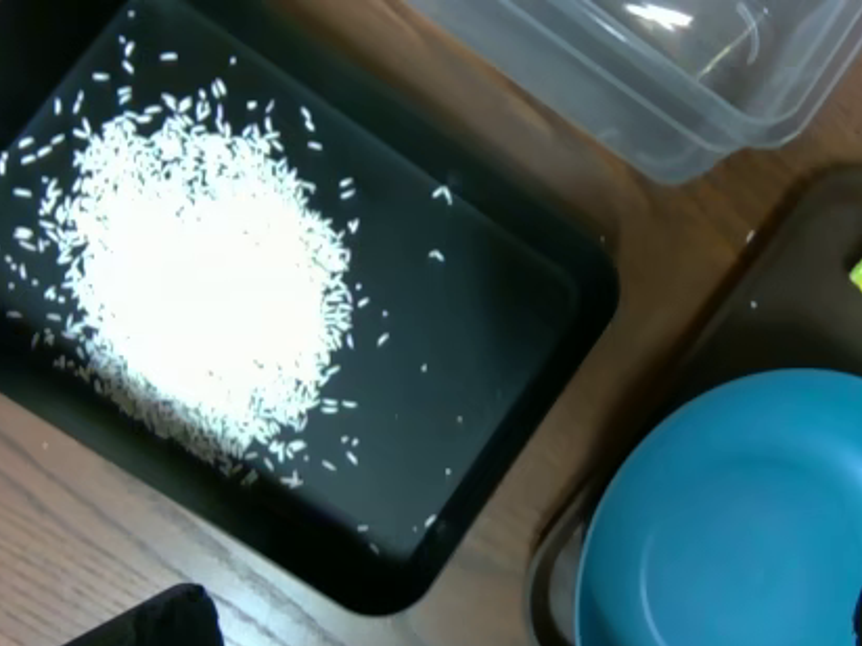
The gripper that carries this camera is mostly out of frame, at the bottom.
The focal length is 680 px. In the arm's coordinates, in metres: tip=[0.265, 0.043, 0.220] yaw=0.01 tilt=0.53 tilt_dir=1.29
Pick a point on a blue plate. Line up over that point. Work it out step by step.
Blue plate: pixel (796, 492)
Spot straight below the gripper: (451, 470)
Offset right in the picture ≈ 0.172 m
Offset up in the picture ≈ -0.011 m
Picture right, in the arm's axes = (cos(yaw), sin(yaw)) = (cos(0.01), sin(0.01)) = (1.000, 0.010)
Picture up, in the arm's axes = (-sin(yaw), cos(yaw)) = (-0.010, 1.000)
Move = offset right × picture right + offset up × picture up = 0.172 × (1.000, 0.010) + (-0.011) × (-0.010, 1.000) = (0.172, -0.009) m
Target = tip + move = (0.265, 0.043) + (0.172, -0.009) = (0.437, 0.034) m
Length of the move = √(0.172² + (-0.009)²) = 0.172 m
Lined up already (within 0.02 m)? 0.172 ≥ 0.02, so no
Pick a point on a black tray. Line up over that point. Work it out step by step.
Black tray: pixel (494, 314)
Spot straight below the gripper: (451, 470)
Offset right in the picture ≈ 0.019 m
Offset up in the picture ≈ 0.074 m
Picture right, in the arm's axes = (cos(yaw), sin(yaw)) = (cos(0.01), sin(0.01)) = (1.000, 0.010)
Picture up, in the arm's axes = (-sin(yaw), cos(yaw)) = (-0.010, 1.000)
Move = offset right × picture right + offset up × picture up = 0.019 × (1.000, 0.010) + 0.074 × (-0.010, 1.000) = (0.018, 0.074) m
Target = tip + move = (0.265, 0.043) + (0.018, 0.074) = (0.283, 0.117) m
Length of the move = √(0.018² + 0.074²) = 0.076 m
Lined up already (within 0.02 m)? 0.076 ≥ 0.02, so no
